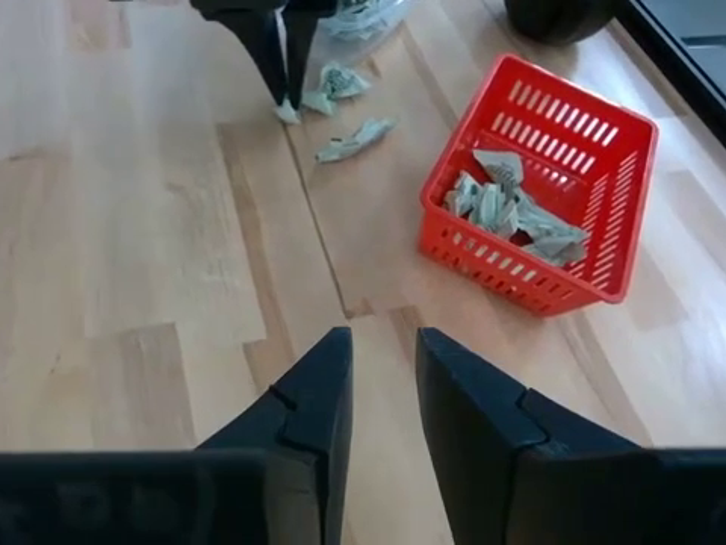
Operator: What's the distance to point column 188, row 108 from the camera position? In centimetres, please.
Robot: 32.4 cm
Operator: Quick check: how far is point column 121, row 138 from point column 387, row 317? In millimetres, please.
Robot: 198 mm
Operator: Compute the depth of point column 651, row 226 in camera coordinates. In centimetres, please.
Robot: 35.3 cm
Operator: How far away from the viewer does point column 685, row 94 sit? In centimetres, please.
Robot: 43.8 cm
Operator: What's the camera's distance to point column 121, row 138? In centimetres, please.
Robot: 30.2 cm
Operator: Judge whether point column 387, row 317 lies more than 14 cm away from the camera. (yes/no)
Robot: yes
